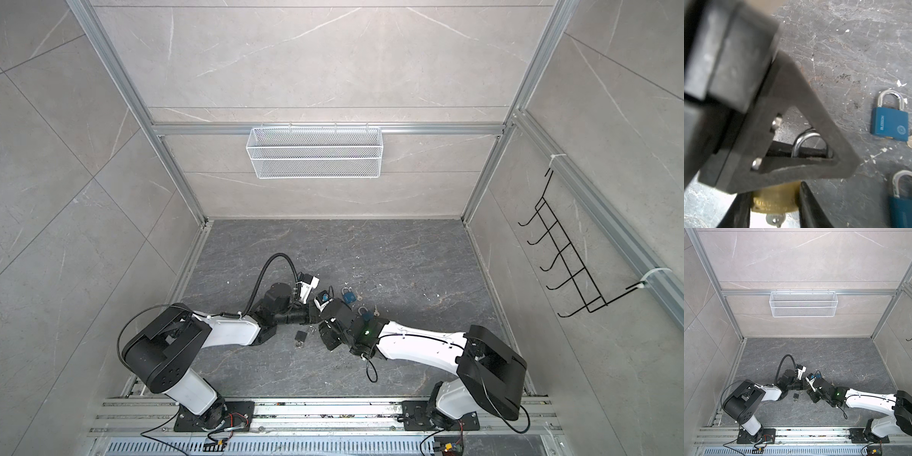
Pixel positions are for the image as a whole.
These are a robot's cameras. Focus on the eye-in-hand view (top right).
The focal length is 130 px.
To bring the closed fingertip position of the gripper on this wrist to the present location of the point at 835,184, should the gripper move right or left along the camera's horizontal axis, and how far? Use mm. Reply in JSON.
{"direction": "right", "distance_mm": 64}

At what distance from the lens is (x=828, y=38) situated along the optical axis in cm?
23.2

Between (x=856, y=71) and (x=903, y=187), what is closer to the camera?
(x=903, y=187)

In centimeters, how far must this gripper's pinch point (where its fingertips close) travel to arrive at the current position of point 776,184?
3.0

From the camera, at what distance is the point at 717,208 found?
15.2cm

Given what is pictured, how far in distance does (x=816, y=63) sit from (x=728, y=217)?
8.42 inches

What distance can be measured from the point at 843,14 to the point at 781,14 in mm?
113

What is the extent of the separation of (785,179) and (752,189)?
0.018 m

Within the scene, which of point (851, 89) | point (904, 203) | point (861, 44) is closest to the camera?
point (904, 203)

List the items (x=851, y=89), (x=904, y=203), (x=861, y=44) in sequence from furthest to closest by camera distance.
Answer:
1. (x=861, y=44)
2. (x=851, y=89)
3. (x=904, y=203)

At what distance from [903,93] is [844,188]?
15.1 centimetres

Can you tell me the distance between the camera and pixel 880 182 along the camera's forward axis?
17.9 centimetres

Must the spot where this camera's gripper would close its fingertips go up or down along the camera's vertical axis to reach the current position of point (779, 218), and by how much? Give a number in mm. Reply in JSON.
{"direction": "down", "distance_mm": 21}

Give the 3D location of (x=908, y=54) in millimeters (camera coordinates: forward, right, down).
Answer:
(230, 163, -85)

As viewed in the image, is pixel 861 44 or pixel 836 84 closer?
pixel 836 84

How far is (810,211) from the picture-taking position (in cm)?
6.7

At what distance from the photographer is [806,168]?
0.242 feet

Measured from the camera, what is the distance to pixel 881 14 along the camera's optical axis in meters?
0.249

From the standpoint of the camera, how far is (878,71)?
220 mm

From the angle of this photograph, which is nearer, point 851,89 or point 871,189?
point 871,189

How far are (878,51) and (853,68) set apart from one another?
0.154 ft

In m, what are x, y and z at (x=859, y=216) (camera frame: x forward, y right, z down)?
(0.167, 0.070, 0.114)

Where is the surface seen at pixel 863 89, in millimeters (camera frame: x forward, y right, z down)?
(210, 93, -34)

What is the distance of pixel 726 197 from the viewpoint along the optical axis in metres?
0.157

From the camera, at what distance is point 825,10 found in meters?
0.248

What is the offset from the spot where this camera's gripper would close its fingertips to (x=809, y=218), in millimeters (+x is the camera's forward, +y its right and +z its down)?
(-26, 24, -2)

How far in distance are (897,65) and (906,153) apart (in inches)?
4.76
